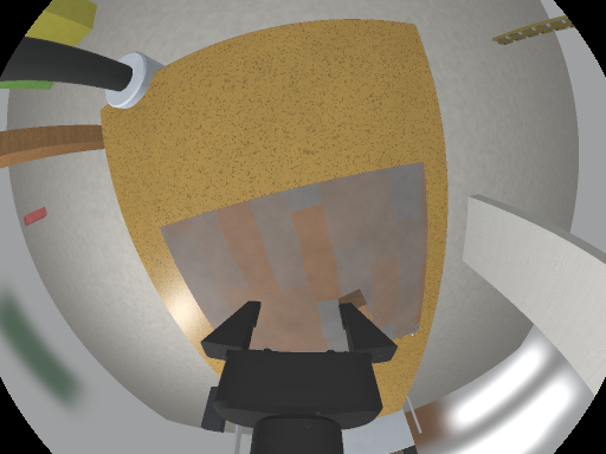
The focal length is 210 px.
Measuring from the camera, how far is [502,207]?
0.902 m

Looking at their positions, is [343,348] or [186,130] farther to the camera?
[343,348]

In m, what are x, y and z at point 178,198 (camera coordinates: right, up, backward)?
(-0.174, 0.040, -0.255)

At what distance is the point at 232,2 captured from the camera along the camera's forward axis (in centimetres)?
71.5

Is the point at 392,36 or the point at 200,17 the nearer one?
the point at 392,36

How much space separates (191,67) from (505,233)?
1582 mm

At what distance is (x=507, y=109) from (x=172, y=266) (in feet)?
7.496

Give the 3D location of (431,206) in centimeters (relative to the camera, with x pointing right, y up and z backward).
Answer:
(19.2, 3.1, -27.4)

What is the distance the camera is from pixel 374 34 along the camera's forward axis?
0.187 meters

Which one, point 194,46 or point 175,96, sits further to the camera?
point 194,46

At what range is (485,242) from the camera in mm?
1081

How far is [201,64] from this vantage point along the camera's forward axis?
0.194 metres

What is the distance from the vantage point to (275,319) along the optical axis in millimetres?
332

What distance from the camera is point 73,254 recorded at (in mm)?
1249

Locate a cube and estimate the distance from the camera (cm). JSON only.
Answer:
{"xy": [358, 302], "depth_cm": 29.1}

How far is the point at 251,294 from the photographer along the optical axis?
12.27 inches

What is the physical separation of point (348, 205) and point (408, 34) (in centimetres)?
27.7

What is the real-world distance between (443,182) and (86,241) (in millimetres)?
2416
